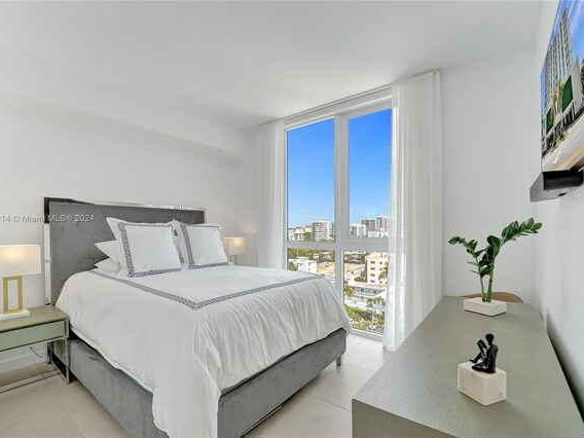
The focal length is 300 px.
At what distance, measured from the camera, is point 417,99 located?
2818 mm

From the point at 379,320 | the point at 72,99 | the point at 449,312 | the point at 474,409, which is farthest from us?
the point at 379,320

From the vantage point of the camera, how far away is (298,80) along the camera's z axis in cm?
294

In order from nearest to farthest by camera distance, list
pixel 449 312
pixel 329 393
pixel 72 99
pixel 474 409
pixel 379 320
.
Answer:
pixel 474 409
pixel 449 312
pixel 329 393
pixel 72 99
pixel 379 320

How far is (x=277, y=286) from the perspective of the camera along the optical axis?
2.15 metres

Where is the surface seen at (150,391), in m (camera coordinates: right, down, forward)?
(-0.73, 0.89, 1.53)

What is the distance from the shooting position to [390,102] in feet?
10.4

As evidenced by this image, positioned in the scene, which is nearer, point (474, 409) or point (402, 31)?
point (474, 409)

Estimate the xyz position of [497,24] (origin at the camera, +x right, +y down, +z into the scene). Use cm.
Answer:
(146, -138, 211)

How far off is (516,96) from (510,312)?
180 centimetres

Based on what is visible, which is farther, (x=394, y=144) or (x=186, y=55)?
(x=394, y=144)

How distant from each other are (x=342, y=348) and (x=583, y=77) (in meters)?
2.31

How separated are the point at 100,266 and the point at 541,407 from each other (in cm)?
323

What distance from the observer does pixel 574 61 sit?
2.92 feet

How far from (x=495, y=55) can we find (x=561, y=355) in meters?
2.40

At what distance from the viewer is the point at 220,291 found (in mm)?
1935

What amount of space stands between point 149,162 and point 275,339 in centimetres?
275

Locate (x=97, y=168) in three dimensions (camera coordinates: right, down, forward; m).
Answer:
(-2.06, -0.54, 3.14)

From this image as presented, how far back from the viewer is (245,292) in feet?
6.35

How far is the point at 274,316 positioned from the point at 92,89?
8.98ft

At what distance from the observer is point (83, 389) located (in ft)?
7.33

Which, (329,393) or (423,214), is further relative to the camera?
(423,214)

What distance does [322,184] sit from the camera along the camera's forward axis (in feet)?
12.4
